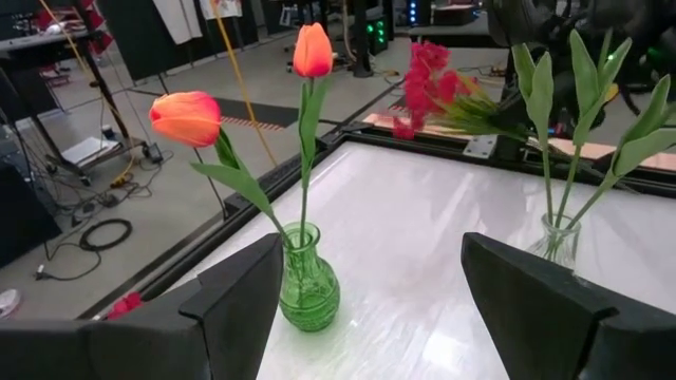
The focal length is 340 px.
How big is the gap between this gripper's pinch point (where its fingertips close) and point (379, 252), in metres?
0.419

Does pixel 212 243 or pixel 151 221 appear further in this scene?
pixel 151 221

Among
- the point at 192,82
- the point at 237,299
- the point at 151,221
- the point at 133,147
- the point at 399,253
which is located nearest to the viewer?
the point at 237,299

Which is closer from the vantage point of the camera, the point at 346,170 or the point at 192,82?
the point at 346,170

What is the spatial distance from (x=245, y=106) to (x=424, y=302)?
3561 mm

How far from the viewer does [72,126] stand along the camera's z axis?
331.4cm

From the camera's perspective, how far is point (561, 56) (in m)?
0.372

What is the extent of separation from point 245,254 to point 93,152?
3.233 meters

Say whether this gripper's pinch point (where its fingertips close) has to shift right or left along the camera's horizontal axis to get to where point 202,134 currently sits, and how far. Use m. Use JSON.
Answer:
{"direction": "left", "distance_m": 0.101}

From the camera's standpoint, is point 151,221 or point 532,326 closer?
point 532,326

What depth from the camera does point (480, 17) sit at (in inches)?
49.03

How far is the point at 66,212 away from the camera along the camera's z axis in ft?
7.609

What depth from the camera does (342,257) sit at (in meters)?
0.521

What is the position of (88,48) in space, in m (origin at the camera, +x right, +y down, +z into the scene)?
(-1.757, -1.012, 2.356)

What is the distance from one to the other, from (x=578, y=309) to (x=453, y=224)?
20.31 inches

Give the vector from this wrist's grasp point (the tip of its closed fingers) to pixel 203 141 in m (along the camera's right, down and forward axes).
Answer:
(-0.103, -0.054, 0.120)

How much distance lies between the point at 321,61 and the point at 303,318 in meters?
0.271

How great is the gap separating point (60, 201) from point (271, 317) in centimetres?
308.6

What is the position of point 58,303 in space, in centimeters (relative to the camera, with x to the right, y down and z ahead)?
(-137.4, 53.7, 165.0)

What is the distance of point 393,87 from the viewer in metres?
3.679

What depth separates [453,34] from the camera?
114.7 centimetres

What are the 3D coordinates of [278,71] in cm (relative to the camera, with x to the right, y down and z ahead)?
(-84.0, -164.3, 459.6)

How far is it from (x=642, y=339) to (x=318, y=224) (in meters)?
0.547

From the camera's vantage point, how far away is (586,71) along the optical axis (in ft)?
1.035

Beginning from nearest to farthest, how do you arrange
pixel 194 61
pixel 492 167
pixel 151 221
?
pixel 492 167 → pixel 151 221 → pixel 194 61

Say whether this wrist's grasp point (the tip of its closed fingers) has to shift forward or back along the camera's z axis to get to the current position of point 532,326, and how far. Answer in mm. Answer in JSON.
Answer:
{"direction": "back", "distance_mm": 36}

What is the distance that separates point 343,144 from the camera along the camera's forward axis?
83.3cm
